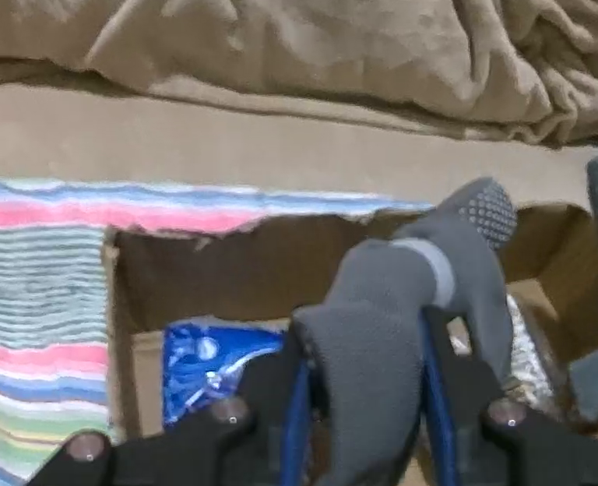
<question>What's the distance from my viewpoint to the point at (499, 318)?
1: 9 cm
2: 22 cm
3: 14 cm</question>
<answer>3</answer>
<question>Would you say the point at (268, 14) sits under 80 cm away from the camera?
1: No
2: Yes</question>
<answer>2</answer>
<question>Depth reading at the point at (249, 483)?
1: 14 cm
2: 7 cm</question>
<answer>2</answer>
<question>Please identify which of the point at (22, 4) and the point at (75, 79) is nearest the camera.
1: the point at (22, 4)
2: the point at (75, 79)</question>
<answer>1</answer>
